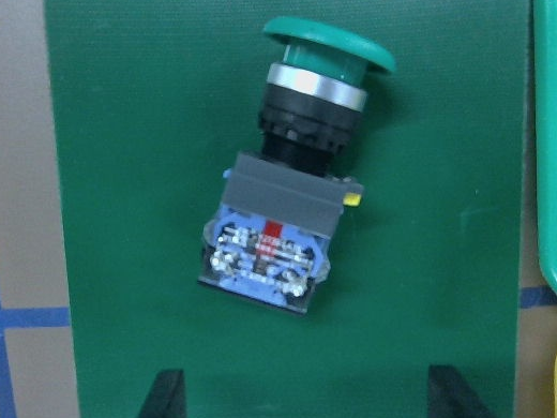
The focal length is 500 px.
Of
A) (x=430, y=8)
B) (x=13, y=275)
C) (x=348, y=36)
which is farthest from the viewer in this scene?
(x=13, y=275)

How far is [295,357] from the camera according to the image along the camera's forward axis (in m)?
0.167

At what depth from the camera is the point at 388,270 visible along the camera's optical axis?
16.2cm

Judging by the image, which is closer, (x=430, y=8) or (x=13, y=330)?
(x=430, y=8)

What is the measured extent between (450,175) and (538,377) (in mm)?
136

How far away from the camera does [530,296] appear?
0.751 ft

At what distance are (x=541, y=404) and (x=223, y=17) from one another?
22.2 centimetres

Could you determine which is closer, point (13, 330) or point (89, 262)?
point (89, 262)

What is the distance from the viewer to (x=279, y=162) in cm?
13.4

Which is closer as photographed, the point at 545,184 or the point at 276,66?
the point at 276,66

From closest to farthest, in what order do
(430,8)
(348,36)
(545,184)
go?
(348,36) → (430,8) → (545,184)

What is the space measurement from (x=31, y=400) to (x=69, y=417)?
2.1 cm

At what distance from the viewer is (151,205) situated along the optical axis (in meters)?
0.162

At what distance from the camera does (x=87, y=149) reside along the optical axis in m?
0.160

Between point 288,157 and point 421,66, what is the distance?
5.4 centimetres

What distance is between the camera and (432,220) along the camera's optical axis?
0.159 m

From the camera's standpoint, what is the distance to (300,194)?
133 mm

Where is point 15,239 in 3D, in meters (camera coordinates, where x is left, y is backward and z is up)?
(0.129, -0.240, -0.015)

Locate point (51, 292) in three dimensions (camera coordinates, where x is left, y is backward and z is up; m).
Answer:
(0.112, -0.243, -0.041)

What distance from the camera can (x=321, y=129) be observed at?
0.131 metres

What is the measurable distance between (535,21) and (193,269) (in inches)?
6.39

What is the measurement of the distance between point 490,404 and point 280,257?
0.092 m

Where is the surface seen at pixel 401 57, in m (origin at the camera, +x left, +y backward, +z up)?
(-0.038, -0.152, 0.047)
